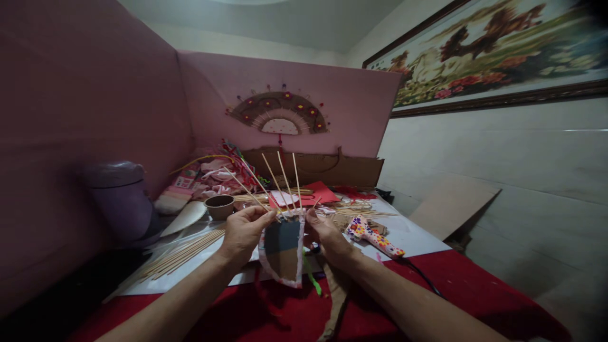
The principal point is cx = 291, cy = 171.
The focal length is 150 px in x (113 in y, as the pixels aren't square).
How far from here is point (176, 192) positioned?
419 mm

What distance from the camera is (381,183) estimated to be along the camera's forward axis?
1.76 metres

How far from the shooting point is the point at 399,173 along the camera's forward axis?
1521 millimetres

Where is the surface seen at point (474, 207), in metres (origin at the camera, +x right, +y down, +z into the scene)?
(1.286, 0.335, 1.044)

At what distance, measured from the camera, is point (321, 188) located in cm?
56.5

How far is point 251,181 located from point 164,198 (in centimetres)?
24.3

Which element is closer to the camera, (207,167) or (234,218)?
(234,218)

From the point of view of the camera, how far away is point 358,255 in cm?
22.6

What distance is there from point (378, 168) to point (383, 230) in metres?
0.43

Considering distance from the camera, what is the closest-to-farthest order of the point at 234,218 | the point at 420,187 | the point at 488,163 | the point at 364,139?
the point at 234,218 → the point at 364,139 → the point at 488,163 → the point at 420,187

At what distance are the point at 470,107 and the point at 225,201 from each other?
1.69 metres

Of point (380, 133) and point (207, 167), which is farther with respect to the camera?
point (380, 133)

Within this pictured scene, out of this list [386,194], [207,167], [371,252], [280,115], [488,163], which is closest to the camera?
[371,252]

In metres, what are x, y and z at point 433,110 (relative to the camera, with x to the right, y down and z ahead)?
(1.140, -0.654, 1.193)

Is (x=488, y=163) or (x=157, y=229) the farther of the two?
(x=488, y=163)

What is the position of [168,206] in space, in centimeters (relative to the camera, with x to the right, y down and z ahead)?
(-32.5, 12.0, 39.1)

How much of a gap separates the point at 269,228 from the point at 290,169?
394 millimetres

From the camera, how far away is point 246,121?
0.55 m

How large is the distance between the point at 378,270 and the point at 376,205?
14.38 inches

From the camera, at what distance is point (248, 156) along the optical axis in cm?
62.2

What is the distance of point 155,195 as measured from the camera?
0.38 m

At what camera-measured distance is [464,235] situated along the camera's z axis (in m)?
1.09

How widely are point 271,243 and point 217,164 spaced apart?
410 millimetres
